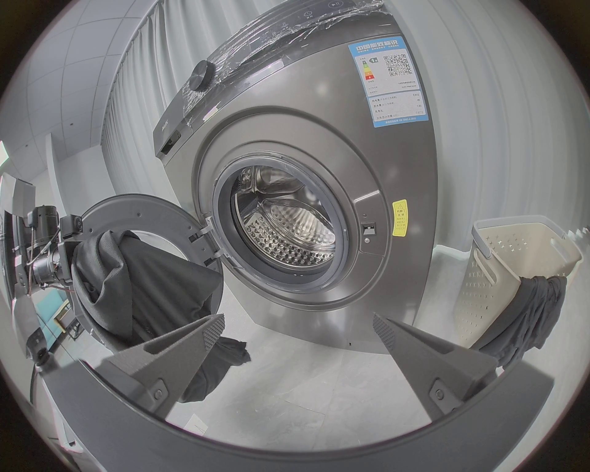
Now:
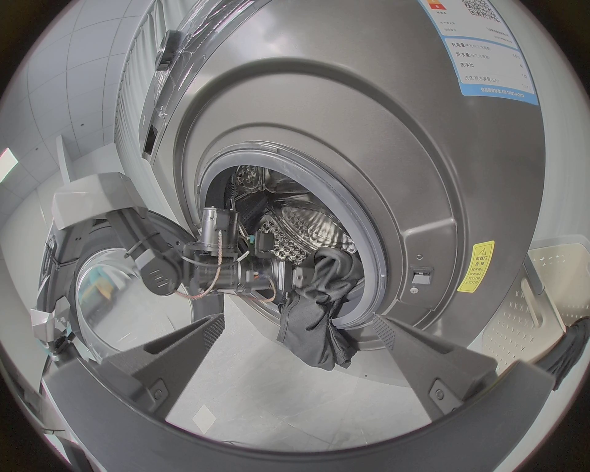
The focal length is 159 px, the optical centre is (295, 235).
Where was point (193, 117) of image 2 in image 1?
[218, 130]
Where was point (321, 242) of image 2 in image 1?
[304, 237]
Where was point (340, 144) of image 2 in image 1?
[315, 154]
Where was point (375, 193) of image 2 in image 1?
[334, 180]
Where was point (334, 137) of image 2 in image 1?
[312, 151]
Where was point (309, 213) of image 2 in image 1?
[294, 211]
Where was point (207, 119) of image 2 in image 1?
[231, 133]
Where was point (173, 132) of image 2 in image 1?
[198, 139]
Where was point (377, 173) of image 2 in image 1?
[334, 169]
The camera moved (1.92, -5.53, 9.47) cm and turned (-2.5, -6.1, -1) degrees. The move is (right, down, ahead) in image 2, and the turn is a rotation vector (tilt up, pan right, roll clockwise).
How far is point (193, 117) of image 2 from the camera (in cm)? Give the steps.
In image 1: (218, 130)
Lens distortion: too large to triangulate
Estimated depth ≈ 15.0 cm
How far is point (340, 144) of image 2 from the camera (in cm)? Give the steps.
In image 1: (315, 154)
Lens distortion: too large to triangulate
Estimated depth ≈ 10.5 cm
